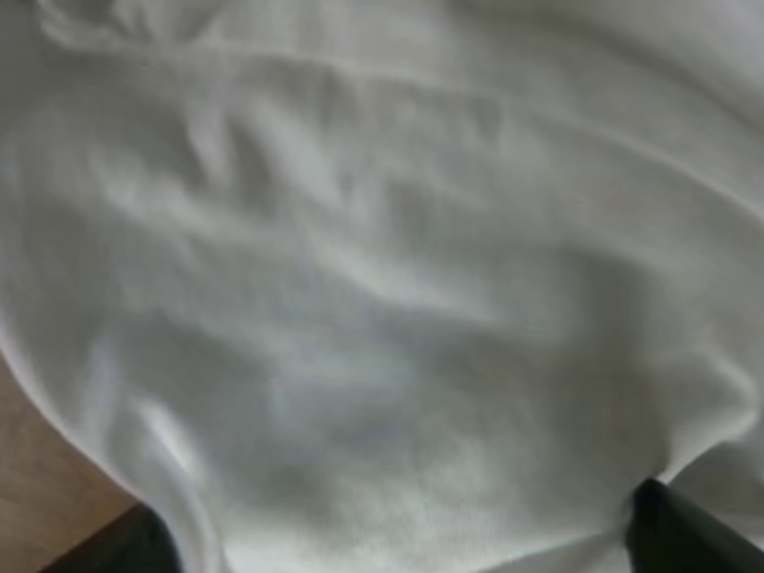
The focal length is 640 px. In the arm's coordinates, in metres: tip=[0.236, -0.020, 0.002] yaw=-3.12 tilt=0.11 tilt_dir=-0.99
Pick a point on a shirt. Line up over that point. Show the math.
Shirt: pixel (435, 332)
Where the gripper would land: (414, 484)
Error right in the picture ~ 0.003 m
Error up in the picture ~ 0.025 m
Picture right, in the arm's axes = (cos(yaw), sin(yaw)) = (cos(-3.12), sin(-3.12)) = (-1.000, -0.022)
Picture up, in the arm's axes = (-sin(yaw), cos(yaw)) = (0.022, -1.000)
Move = error right * picture right + error up * picture up = 0.003 * (-1.000, -0.022) + 0.025 * (0.022, -1.000) = (-0.002, -0.025) m
Target = tip + move = (0.236, -0.020) + (-0.002, -0.025) = (0.234, -0.045) m
Distance to move = sqrt((-0.002)**2 + (-0.025)**2) = 0.025 m
Lined up to begin with (within 0.02 m)? 0.025 >= 0.02, so no
